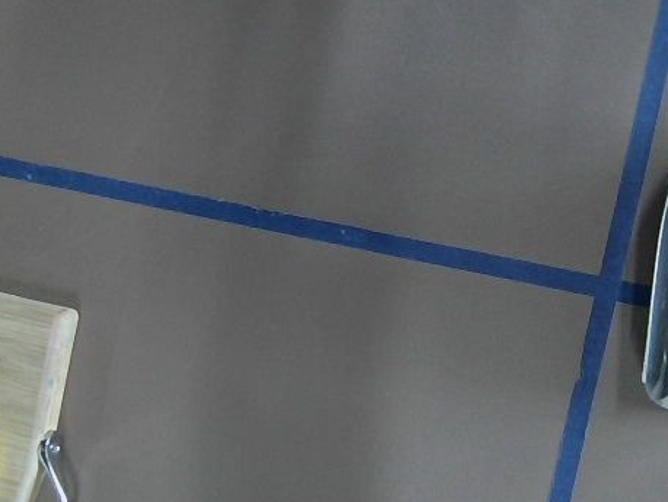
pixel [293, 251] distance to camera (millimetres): 332
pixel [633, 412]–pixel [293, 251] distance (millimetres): 179
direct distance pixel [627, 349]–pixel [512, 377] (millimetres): 55
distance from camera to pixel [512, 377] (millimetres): 322
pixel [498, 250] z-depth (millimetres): 321
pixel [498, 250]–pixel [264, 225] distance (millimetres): 114
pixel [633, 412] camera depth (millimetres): 316
